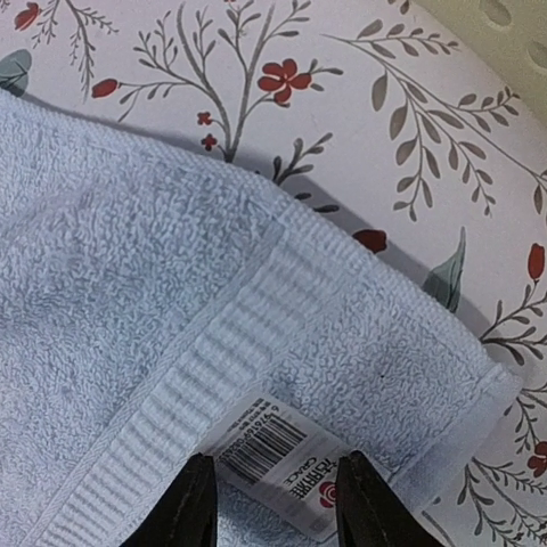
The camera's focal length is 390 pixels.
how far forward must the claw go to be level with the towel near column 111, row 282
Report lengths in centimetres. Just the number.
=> 2.0
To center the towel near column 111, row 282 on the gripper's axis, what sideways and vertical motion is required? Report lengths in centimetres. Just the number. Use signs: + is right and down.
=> (-4.1, -4.5)
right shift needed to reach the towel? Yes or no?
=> no
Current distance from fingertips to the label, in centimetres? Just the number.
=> 0.8
